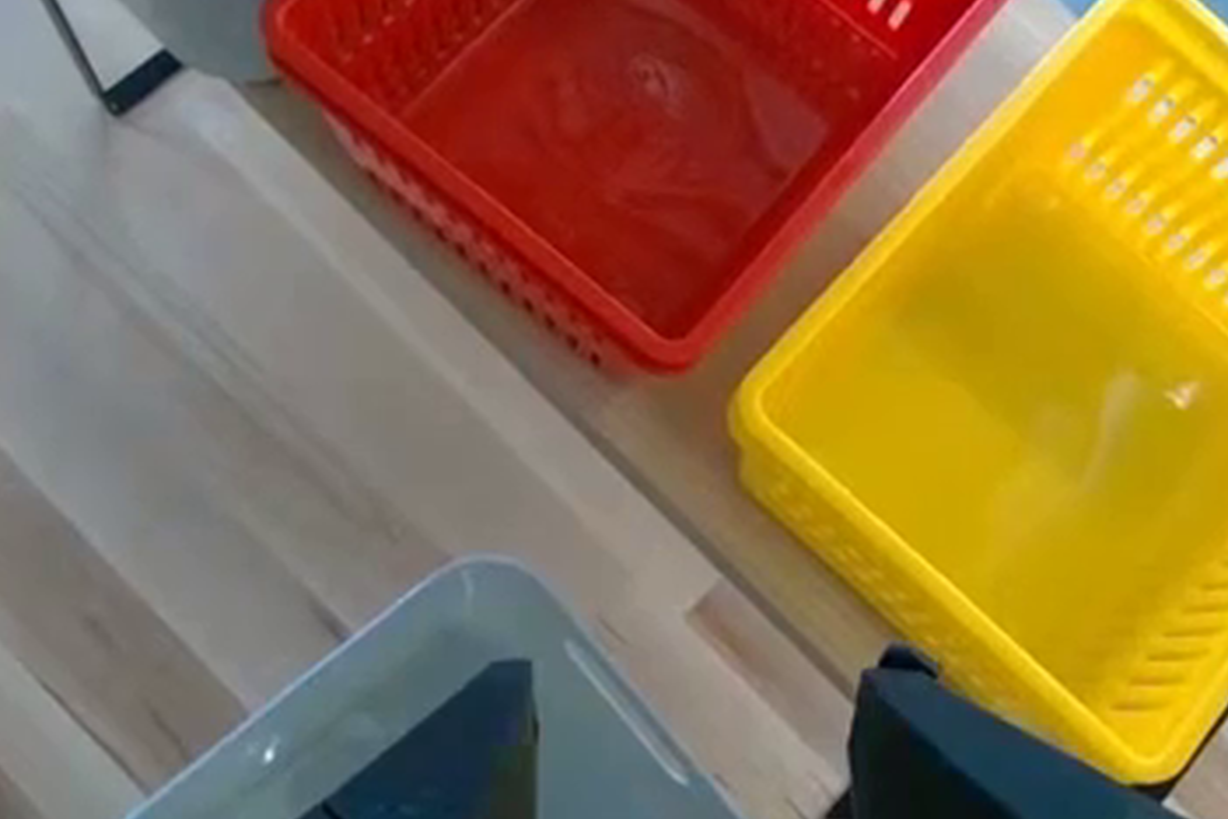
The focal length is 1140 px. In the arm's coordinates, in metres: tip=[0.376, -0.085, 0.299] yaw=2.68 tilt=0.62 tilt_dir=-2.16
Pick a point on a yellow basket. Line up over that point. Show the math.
Yellow basket: pixel (1082, 414)
Going straight down, the gripper lands at: (540, 778)
Error right in the picture: about 0.136 m
Error up in the picture: about 0.092 m
Picture right, in the arm's axes = (cos(yaw), sin(yaw)) = (cos(2.68), sin(2.68)) = (-0.895, 0.445)
Picture up, in the arm's axes = (-sin(yaw), cos(yaw)) = (-0.445, -0.895)
Move = error right * picture right + error up * picture up = 0.136 * (-0.895, 0.445) + 0.092 * (-0.445, -0.895) = (-0.163, -0.022) m
Goal = tip + move = (0.376, -0.085) + (-0.163, -0.022) = (0.213, -0.107) m
Distance to move = sqrt((-0.163)^2 + (-0.022)^2) = 0.164 m
Lined up before the move (within 0.02 m)? 0.164 >= 0.02, so no
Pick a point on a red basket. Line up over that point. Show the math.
Red basket: pixel (617, 57)
Going straight down, the gripper lands at: (540, 778)
Error right in the picture: about 0.014 m
Error up in the picture: about 0.214 m
Picture right, in the arm's axes = (cos(yaw), sin(yaw)) = (cos(2.68), sin(2.68)) = (-0.895, 0.445)
Picture up, in the arm's axes = (-sin(yaw), cos(yaw)) = (-0.445, -0.895)
Move = error right * picture right + error up * picture up = 0.014 * (-0.895, 0.445) + 0.214 * (-0.445, -0.895) = (-0.108, -0.185) m
Goal = tip + move = (0.376, -0.085) + (-0.108, -0.185) = (0.268, -0.270) m
Distance to move = sqrt((-0.108)^2 + (-0.185)^2) = 0.214 m
Lined up before the move (within 0.02 m)? 0.214 >= 0.02, so no
